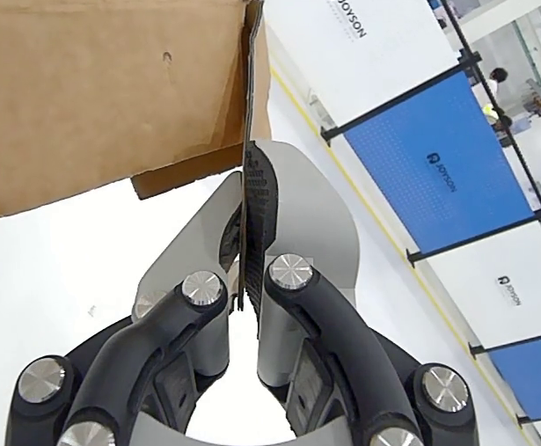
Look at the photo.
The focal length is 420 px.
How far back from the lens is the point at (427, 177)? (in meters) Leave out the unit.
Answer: 3.34
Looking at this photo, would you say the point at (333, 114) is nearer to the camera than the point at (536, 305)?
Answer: yes
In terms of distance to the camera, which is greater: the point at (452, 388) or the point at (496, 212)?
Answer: point at (496, 212)
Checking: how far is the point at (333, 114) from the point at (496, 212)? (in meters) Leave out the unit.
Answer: 1.53
